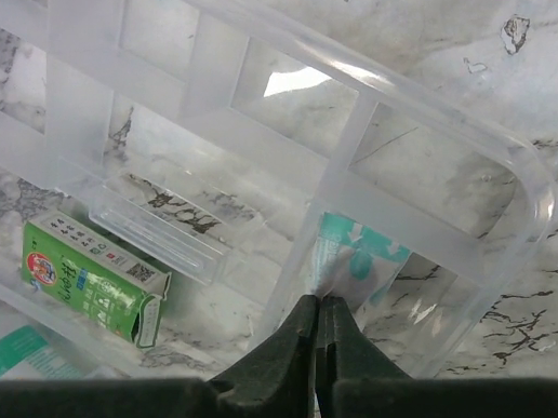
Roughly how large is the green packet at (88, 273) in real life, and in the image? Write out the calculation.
True span ≈ 6.2 cm
Edge pixels: (24, 237), (160, 314)
Span in the image = √((160 − 24)² + (314 − 237)²) = 156 px
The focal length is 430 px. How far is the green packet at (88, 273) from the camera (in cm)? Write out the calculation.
Distance = focal length × true span / span in the image = 430 × 6.2 / 156 = 17.1 cm
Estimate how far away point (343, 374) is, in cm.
8.1
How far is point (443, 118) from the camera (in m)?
0.126
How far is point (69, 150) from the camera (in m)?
0.172
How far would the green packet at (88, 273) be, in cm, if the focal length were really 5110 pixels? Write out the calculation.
Distance = focal length × true span / span in the image = 5110 × 6.2 / 156 = 203.1 cm
